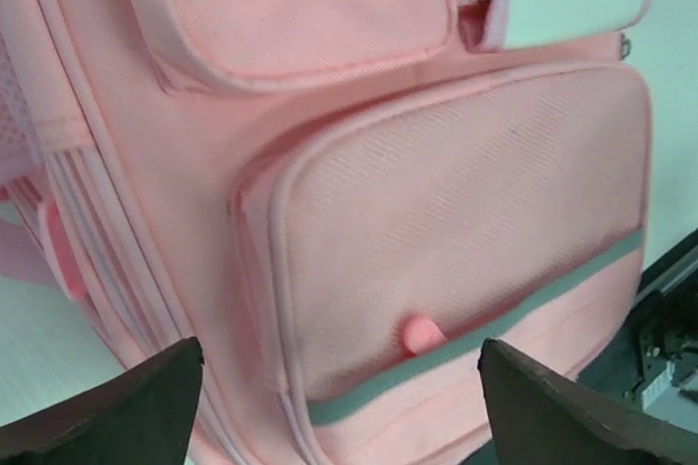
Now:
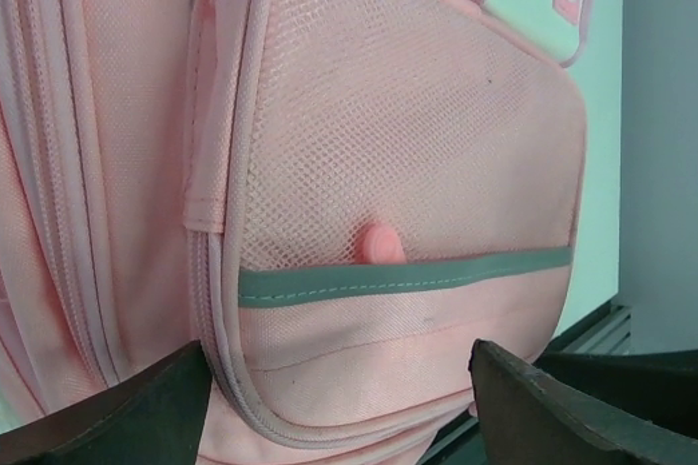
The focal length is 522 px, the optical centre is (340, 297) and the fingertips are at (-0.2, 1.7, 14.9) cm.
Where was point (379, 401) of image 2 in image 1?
[442, 435]
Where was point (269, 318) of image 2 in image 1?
[338, 425]
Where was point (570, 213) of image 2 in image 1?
[638, 193]
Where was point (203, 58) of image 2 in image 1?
[246, 251]
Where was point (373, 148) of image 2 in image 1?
[401, 263]
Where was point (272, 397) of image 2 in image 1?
out of view
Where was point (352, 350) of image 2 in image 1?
[410, 413]
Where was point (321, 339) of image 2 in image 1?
[382, 418]
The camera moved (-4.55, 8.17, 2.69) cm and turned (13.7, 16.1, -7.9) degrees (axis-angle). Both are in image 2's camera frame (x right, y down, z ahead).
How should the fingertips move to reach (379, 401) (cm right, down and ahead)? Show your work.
Same point in image 1: (442, 435)
Lens distortion: small
Without the rotation = (442, 435) rotated by (-13.7, -16.1, 7.9) degrees = (265, 582)
Disparity in y = 582 − 401 = 181 px
Pixels from centre = 582 − 297 = 285 px
Depth = (focal length × move down − pixels from centre × move ahead) / disparity = (522 × 8.17 − 285 × 2.69) / 181 = (4264.74 − 766.65) / 181 = 3498.09 / 181 = 19.3 cm
Right of the camera = (x − centre x) × depth / focal length = (379 − 340) × 19.3 / 522 = 1.4 cm
Down from the camera = (y − centre y) × depth / focal length = (401 − 297) × 19.3 / 522 = 3.8 cm
Offset = (right, down, depth) − fingertips = (1.4, 3.8, 19.3) − (-0.2, 1.7, 14.9) = (1.6, 2.1, 4.4) cm
Would closing now pinch that exact spot? no
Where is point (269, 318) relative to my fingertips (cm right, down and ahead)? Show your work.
Same point in image 1: (338, 425)
Lens distortion: small
Without the rotation = (338, 425) rotated by (-13.7, -16.1, 7.9) degrees = (149, 567)
Disparity in y = 567 − 318 = 249 px
Pixels from centre = 567 − 297 = 270 px
Depth = (focal length × move down − pixels from centre × move ahead) / disparity = (522 × 8.17 − 270 × 2.69) / 249 = (4264.74 − 726.3) / 249 = 3538.44 / 249 = 14.2 cm
Right of the camera = (x − centre x) × depth / focal length = (269 − 340) × 14.2 / 522 = -1.9 cm
Down from the camera = (y − centre y) × depth / focal length = (318 − 297) × 14.2 / 522 = 0.6 cm
Offset = (right, down, depth) − fingertips = (-1.9, 0.6, 14.2) − (-0.2, 1.7, 14.9) = (-1.7, -1.1, -0.7) cm
Would closing now pinch that exact spot? maybe
